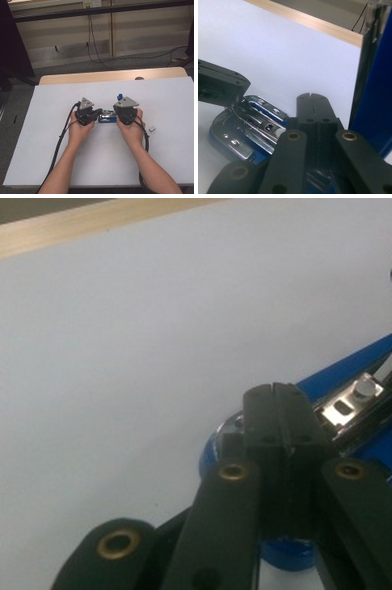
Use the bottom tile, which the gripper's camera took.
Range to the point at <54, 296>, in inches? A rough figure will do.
Looks like 8 inches.

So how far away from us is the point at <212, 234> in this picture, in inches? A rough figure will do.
Somewhere near 10 inches.

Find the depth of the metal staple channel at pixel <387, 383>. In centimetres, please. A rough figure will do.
12 centimetres from the camera.

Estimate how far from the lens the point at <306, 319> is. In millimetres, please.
It's 198 millimetres away.

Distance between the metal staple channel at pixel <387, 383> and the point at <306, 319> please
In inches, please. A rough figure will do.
roughly 3 inches

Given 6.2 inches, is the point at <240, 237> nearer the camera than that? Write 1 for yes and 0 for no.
0

